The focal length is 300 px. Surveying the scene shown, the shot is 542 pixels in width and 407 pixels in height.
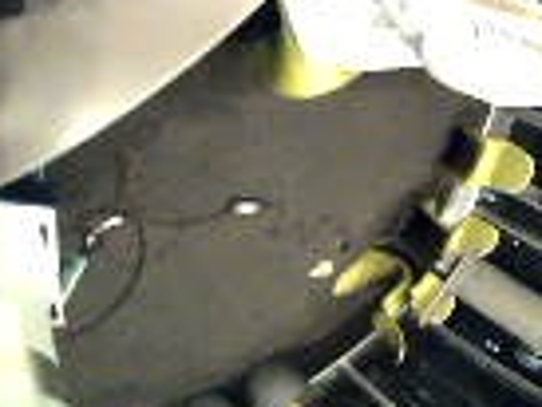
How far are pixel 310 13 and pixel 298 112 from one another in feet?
2.616

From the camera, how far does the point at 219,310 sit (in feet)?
6.138

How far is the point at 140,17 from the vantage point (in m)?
0.168

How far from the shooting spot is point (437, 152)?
237.8cm

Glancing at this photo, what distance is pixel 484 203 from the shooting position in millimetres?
3386

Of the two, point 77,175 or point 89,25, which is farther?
point 77,175

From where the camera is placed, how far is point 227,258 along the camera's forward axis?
1620mm

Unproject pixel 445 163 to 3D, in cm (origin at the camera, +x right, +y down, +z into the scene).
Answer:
(165.4, -29.1, 256.4)

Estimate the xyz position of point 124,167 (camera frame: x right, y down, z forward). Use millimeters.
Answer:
(-519, -96, 1039)

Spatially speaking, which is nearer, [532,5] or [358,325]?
[532,5]

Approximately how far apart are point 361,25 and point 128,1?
1.498ft

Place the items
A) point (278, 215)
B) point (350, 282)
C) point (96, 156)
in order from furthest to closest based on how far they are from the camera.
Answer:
point (350, 282)
point (278, 215)
point (96, 156)

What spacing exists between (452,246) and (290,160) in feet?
7.550

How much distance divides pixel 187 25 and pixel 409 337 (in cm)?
542.8

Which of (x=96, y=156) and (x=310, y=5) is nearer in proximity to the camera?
(x=310, y=5)

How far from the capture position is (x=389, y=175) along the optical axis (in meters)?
2.078

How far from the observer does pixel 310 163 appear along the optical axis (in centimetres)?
152.9

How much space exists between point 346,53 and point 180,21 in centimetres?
46.0

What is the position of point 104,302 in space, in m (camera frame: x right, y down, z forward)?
(-0.773, 0.504, 1.376)

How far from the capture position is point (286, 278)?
2.068m

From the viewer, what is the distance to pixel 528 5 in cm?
30.4

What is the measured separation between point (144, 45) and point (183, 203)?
1121mm

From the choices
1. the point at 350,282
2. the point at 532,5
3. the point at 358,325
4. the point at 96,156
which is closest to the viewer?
the point at 532,5
